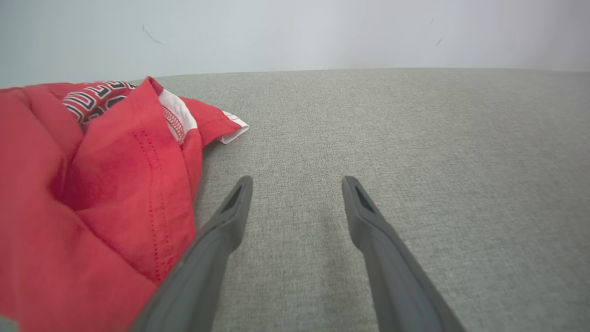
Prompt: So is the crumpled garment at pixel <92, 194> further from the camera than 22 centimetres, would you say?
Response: no

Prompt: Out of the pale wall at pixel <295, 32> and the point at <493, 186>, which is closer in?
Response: the point at <493, 186>

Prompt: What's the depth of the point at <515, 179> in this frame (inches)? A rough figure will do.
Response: 6 inches

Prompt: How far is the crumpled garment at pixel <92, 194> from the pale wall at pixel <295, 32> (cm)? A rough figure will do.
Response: 41 centimetres

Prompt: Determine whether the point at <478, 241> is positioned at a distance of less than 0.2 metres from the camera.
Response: yes

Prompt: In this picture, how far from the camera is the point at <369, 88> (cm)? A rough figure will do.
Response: 24 centimetres

